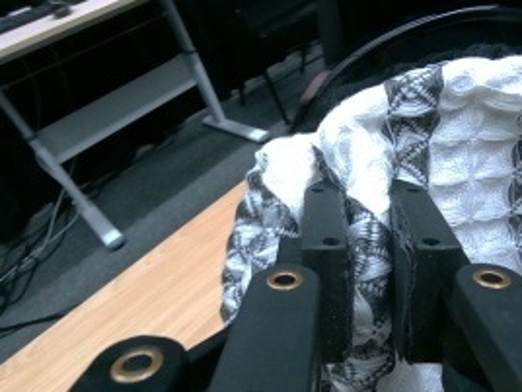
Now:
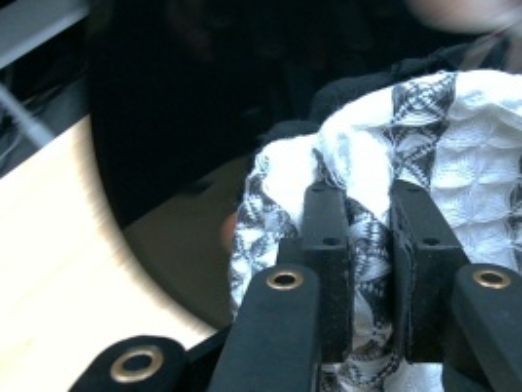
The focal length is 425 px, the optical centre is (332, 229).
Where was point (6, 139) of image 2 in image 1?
[64, 217]
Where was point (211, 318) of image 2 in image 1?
out of view
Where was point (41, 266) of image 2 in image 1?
hidden
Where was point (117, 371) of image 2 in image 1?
on the gripper
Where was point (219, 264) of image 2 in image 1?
hidden
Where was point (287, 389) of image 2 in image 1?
on the gripper
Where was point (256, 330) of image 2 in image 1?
on the gripper
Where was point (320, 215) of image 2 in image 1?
on the gripper
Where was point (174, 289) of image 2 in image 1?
out of view
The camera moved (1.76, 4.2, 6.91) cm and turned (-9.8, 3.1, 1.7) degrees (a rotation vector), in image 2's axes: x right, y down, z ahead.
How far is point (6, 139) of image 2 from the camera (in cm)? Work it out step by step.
Same point in image 1: (64, 217)
Lens distortion: small
Without the rotation = (64, 217) rotated by (9.8, -3.1, -1.7) degrees = (24, 150)
Shift in x = 24 - 6 = 18 px
Pixels from centre = 24 - 332 = -308 px
Depth = (focal length × move right - pixels from centre × move ahead) / shift = (425 × 1.76 - (-308) × 6.91) / 18 = (748 - (-2128.28)) / 18 = 2876.28 / 18 = 159.8 cm
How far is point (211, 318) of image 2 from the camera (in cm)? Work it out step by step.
Same point in image 1: out of view, so can't triangulate
Depth ≈ 23.6 cm
